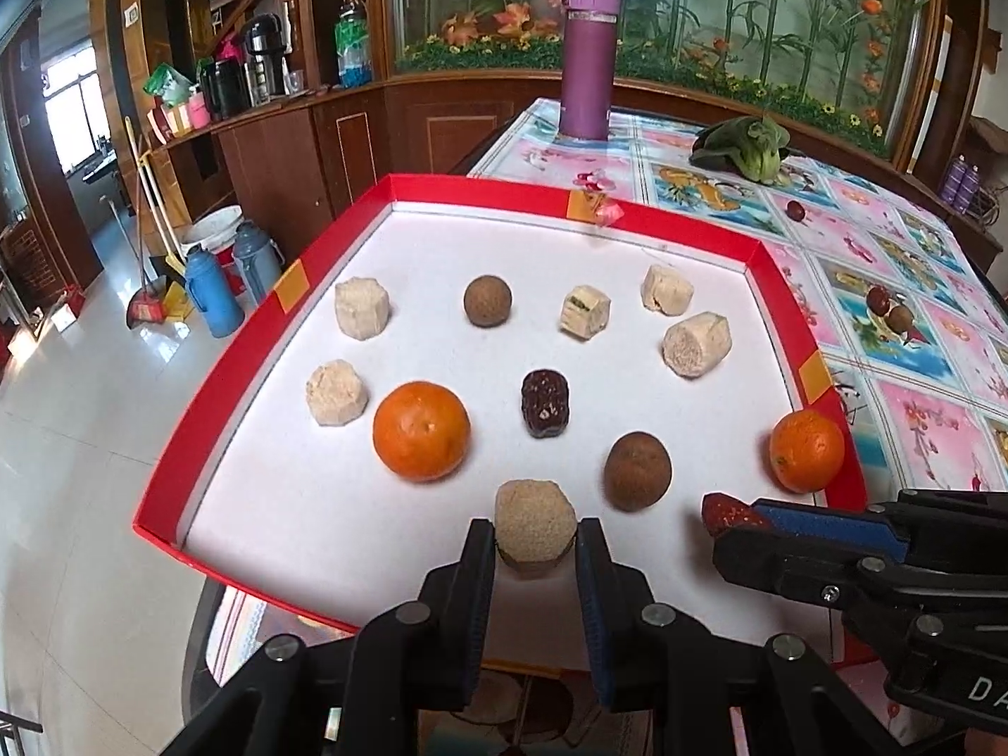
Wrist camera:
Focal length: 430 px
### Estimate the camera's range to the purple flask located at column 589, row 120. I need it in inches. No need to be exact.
17 in.

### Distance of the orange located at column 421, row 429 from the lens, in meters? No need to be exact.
0.13 m.

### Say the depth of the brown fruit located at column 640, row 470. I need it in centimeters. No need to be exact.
14 cm.

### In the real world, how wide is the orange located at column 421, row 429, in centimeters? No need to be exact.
3 cm.

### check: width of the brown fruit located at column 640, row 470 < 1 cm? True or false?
False.

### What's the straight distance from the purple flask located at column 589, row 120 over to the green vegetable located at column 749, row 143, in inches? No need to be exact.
8 in.

